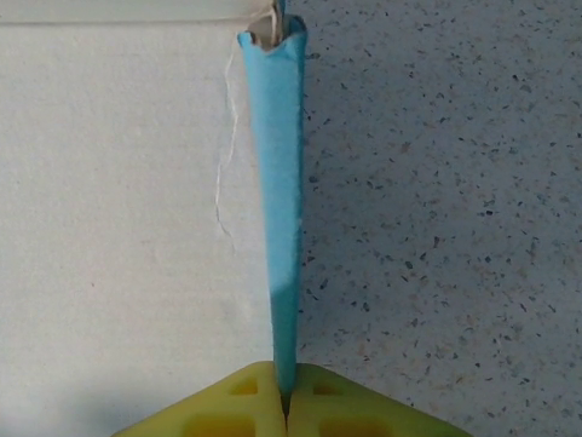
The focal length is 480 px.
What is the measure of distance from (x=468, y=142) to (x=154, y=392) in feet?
0.538

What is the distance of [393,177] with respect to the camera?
0.199 meters

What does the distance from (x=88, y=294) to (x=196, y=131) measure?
0.147ft

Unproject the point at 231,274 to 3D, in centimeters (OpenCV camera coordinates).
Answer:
(-1.3, 1.2, 10.4)

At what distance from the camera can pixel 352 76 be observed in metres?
0.214

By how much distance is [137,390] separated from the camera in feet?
0.389

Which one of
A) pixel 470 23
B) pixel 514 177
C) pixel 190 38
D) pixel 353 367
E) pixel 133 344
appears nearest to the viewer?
pixel 190 38

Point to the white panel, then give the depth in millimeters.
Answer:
(75, 224), 98 millimeters

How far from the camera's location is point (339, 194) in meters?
0.194

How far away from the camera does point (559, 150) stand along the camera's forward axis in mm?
213

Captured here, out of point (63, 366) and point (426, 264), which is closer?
point (63, 366)

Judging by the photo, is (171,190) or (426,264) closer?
(171,190)

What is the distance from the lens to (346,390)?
7.9 cm

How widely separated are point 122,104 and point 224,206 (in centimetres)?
2.8

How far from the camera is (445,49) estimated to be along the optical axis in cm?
22.5

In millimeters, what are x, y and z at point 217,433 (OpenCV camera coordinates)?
(-11, 33, 72)

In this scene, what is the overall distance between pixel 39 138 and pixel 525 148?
0.196 metres

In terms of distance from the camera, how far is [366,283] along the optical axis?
18.2 cm
